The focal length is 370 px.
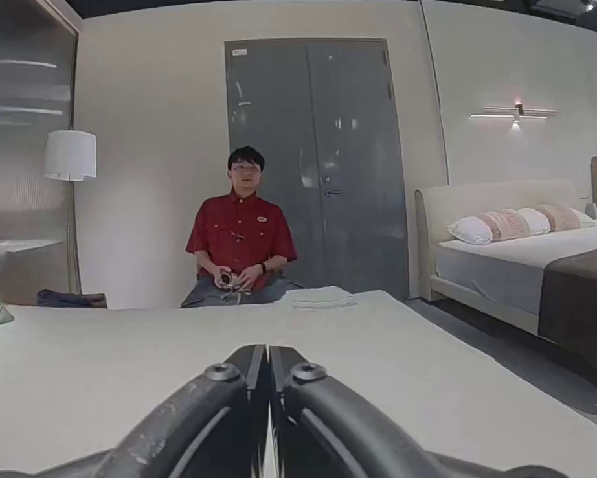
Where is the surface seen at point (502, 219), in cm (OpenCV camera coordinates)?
(158.0, -11.4, 259.2)

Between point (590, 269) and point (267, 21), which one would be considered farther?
point (267, 21)

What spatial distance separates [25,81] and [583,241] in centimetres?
391.4

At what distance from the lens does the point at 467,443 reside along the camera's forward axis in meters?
0.46

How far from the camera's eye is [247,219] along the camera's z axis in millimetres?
1887

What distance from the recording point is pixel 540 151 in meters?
3.15

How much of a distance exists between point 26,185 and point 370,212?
8.685ft

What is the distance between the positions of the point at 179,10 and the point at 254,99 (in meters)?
1.12

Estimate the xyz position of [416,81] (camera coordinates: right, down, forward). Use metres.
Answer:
(1.085, -1.382, 3.004)

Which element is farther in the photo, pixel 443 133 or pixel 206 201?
pixel 443 133

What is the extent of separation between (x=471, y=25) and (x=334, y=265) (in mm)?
2708

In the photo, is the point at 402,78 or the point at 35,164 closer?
the point at 35,164

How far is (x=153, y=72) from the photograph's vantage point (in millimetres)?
2748

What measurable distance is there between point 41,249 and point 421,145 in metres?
3.14

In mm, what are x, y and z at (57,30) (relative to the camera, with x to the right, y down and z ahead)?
(-2016, -1716, 2298)

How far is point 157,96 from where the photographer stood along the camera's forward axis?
276.5 cm

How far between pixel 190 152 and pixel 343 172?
126.6 centimetres

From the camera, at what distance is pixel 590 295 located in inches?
48.09

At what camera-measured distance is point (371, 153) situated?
9.883ft

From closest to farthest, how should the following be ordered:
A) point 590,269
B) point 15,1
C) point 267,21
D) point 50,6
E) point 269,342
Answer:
point 269,342 → point 590,269 → point 15,1 → point 50,6 → point 267,21

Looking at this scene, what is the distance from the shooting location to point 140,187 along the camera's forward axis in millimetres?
2776

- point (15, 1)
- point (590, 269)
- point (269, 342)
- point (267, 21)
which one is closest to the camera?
point (269, 342)

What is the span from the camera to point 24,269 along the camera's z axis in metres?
1.96
